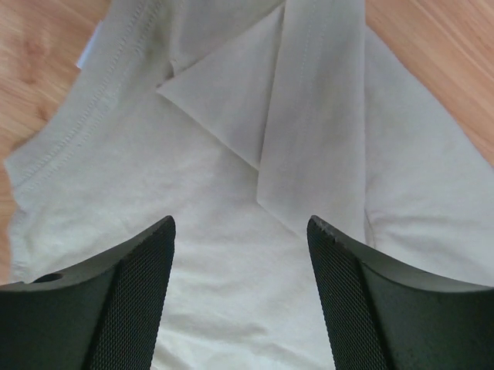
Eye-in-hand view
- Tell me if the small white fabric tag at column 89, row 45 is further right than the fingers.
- No.
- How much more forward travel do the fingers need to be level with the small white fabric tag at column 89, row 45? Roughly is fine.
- 3 inches.
